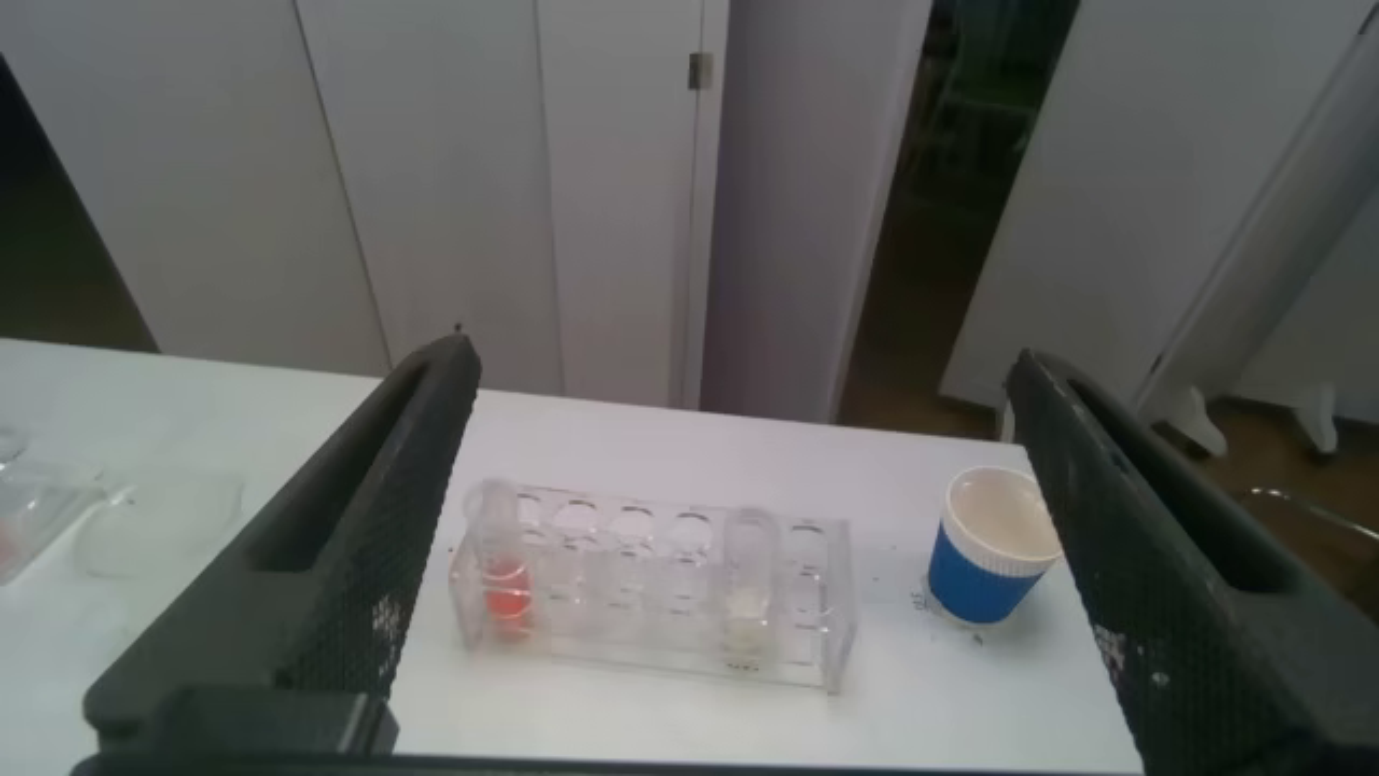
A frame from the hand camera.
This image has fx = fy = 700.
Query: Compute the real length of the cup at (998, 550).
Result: 10.2 centimetres.
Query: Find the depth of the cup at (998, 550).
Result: 40.7 centimetres.
